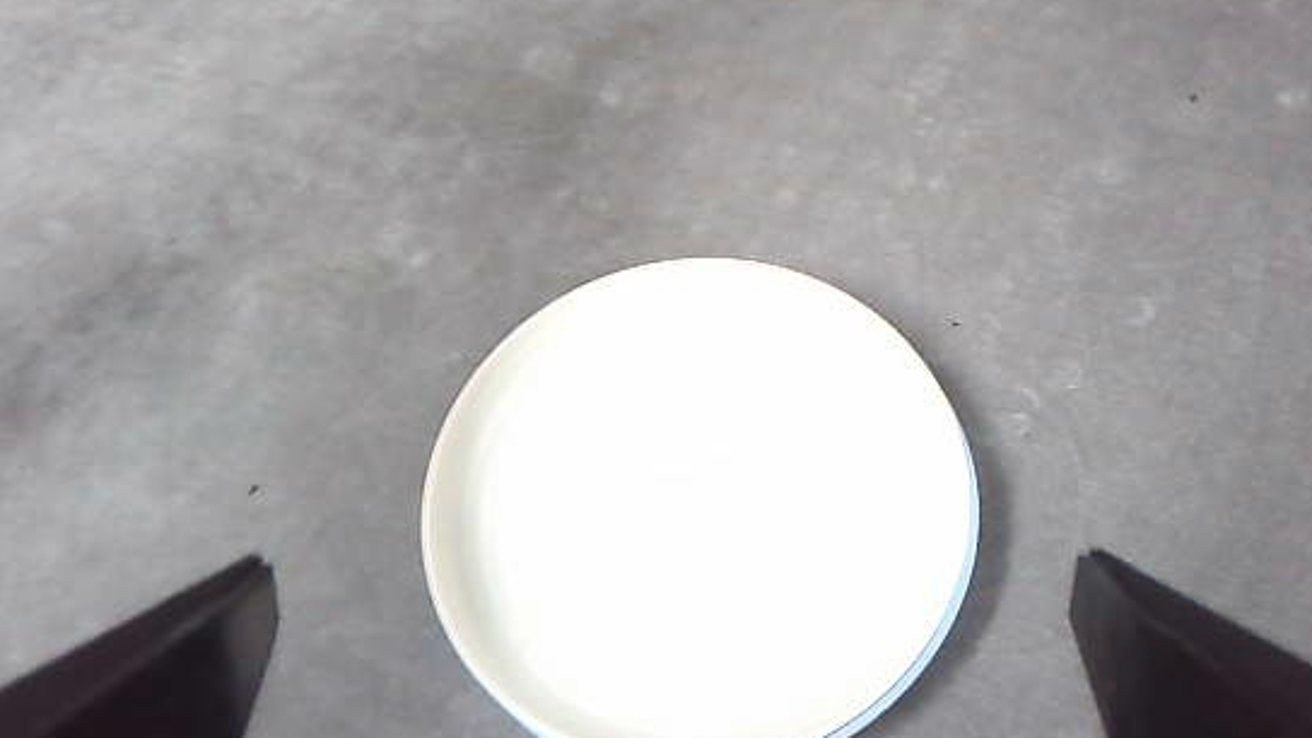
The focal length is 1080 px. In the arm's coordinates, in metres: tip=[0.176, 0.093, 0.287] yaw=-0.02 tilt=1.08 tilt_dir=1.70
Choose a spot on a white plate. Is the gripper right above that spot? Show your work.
White plate: pixel (700, 512)
Where the gripper would land: below the image
Offset right in the image ≈ -0.054 m
Offset up in the image ≈ 0.161 m
Image right, in the arm's axes = (cos(yaw), sin(yaw)) = (cos(-0.02), sin(-0.02)) = (1.000, -0.020)
Image up, in the arm's axes = (-sin(yaw), cos(yaw)) = (0.020, 1.000)
Move = offset right · image right + offset up · image up = -0.054 · (1.000, -0.020) + 0.161 · (0.020, 1.000) = (-0.051, 0.162) m
Goal = tip + move = (0.176, 0.093) + (-0.051, 0.162) = (0.125, 0.255) m
Length of the move = √((-0.051)² + 0.162²) = 0.170 m
Lined up (within 0.02 m)? 0.170 ≥ 0.02, so no
